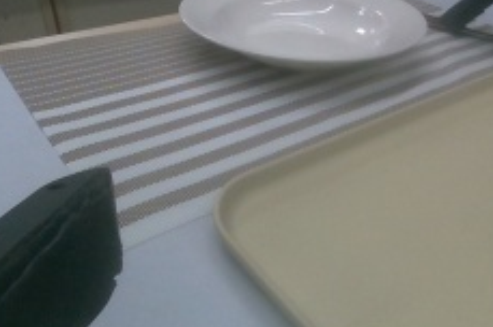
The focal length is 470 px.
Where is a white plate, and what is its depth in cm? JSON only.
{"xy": [302, 20], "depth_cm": 46.1}
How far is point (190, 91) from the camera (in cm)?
34.8
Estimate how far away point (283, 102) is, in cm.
34.3
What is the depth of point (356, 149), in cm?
29.3
